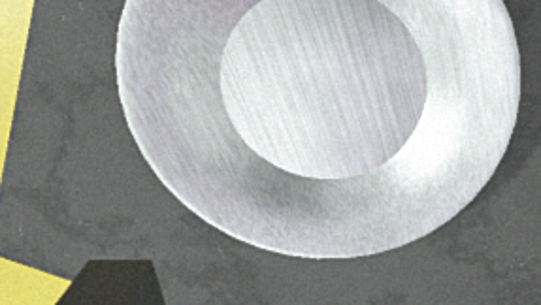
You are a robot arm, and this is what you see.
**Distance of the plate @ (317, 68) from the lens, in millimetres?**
204 millimetres

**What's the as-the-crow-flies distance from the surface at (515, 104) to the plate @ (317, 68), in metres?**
0.085 metres

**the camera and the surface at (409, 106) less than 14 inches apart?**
Yes

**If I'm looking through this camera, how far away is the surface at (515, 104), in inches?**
6.9 inches

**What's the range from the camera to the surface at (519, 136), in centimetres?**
20.3 centimetres

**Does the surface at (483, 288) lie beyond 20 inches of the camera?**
No

